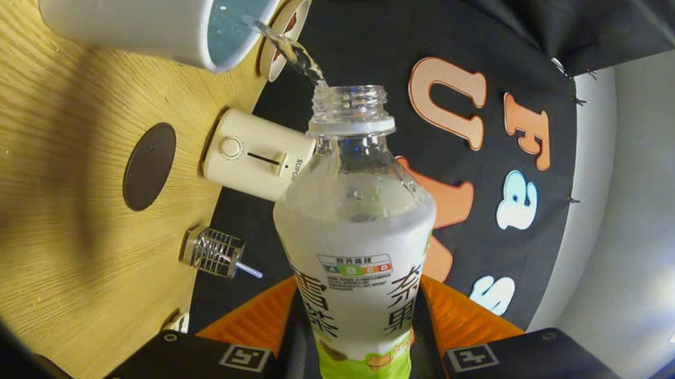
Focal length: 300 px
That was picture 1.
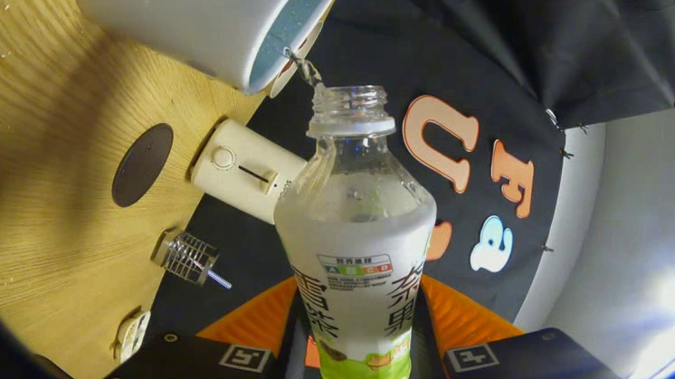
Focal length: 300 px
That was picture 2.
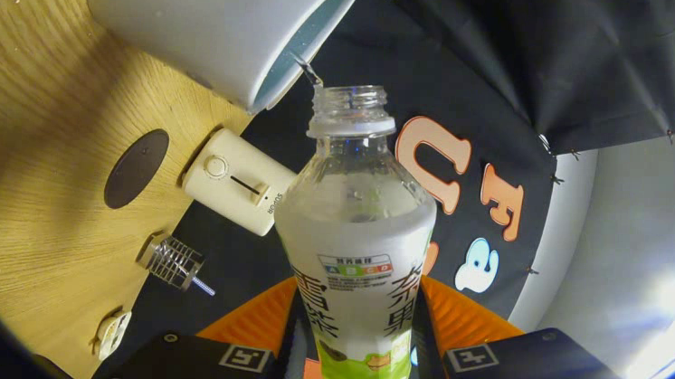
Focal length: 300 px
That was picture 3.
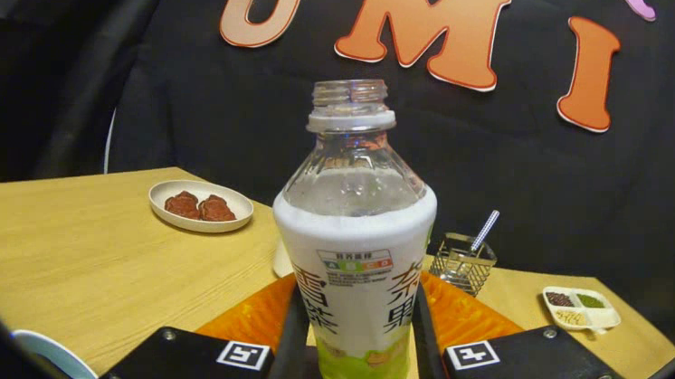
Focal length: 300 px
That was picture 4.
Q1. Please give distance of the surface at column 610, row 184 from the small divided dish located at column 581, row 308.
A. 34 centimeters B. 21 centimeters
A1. A

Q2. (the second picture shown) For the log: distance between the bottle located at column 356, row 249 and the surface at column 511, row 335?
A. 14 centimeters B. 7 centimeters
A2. B

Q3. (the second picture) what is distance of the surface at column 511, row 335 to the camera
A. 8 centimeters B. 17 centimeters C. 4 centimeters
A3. A

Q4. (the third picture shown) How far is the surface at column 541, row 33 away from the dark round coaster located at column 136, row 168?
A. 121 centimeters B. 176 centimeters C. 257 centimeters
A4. A

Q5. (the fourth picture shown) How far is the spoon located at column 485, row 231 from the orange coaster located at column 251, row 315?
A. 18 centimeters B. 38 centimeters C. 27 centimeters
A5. B

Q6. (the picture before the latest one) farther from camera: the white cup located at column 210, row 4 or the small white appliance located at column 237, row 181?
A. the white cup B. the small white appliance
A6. B

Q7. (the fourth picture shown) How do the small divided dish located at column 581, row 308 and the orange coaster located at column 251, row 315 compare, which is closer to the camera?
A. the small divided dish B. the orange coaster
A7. B

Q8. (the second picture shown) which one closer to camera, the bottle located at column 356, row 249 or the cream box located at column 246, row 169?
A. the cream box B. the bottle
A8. B

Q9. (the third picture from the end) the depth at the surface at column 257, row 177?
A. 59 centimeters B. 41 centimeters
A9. B

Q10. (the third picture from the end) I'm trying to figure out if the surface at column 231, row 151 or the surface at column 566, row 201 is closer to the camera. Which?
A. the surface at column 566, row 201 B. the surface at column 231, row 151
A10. B

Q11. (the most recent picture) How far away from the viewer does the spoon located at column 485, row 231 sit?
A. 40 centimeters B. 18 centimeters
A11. A

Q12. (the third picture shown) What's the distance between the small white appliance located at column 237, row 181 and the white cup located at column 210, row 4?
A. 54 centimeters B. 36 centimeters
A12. B

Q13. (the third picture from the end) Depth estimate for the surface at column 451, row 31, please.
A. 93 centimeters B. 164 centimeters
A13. A

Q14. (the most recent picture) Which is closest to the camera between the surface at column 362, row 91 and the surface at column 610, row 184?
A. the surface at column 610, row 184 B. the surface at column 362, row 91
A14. B

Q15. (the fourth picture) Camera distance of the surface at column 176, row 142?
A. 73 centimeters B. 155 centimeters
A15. A

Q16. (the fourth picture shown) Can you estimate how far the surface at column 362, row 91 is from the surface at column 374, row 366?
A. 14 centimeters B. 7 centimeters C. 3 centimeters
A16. A

